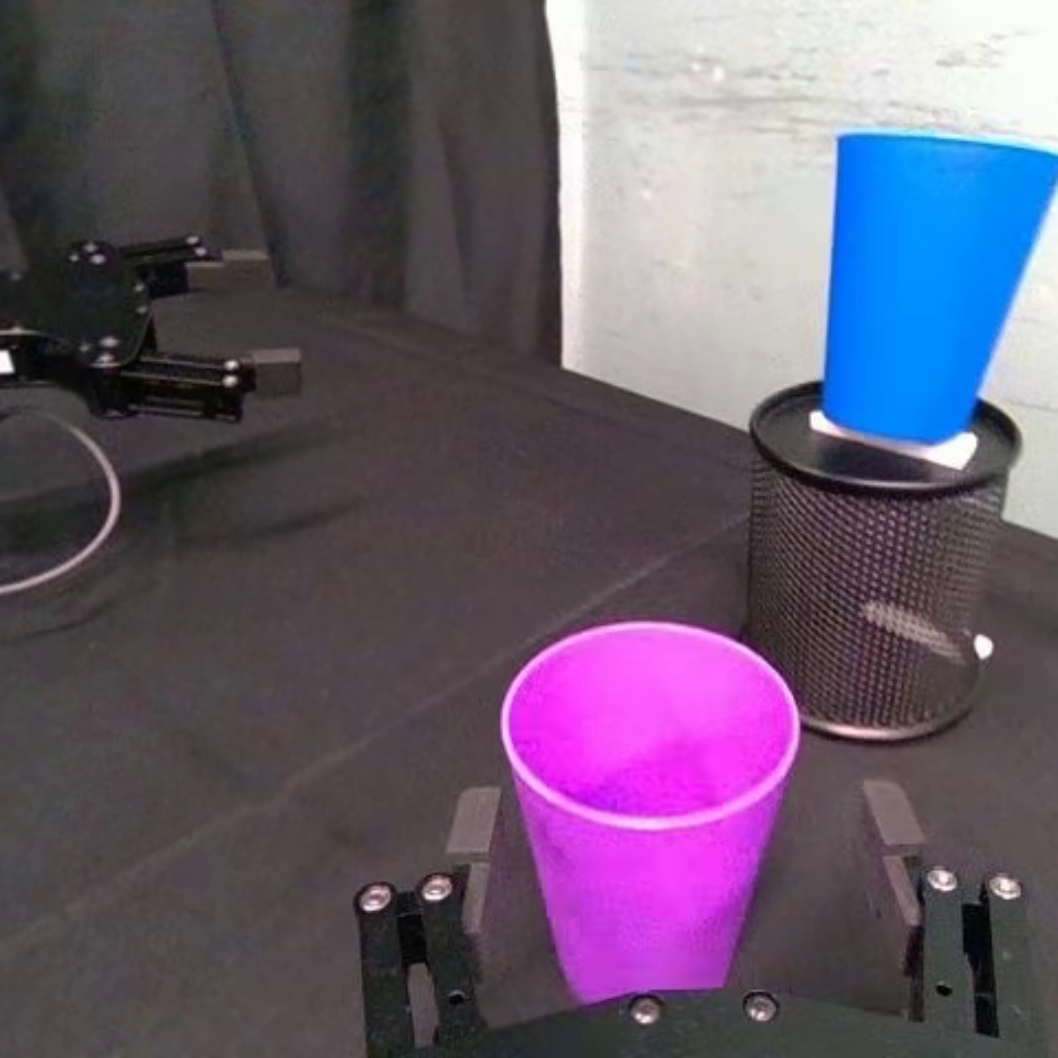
### Quick question, how long is the blue cup at (937, 214)?
A. 3.2 inches
B. 2.1 inches
A

### How wide is the blue cup at (937, 214), so I know how far to open the claw?
A. 2.0 inches
B. 1.4 inches
A

### Let me know the depth of the purple cup at (649, 732).
A. 2.9 inches
B. 5.1 inches
C. 8.8 inches
D. 15.2 inches
C

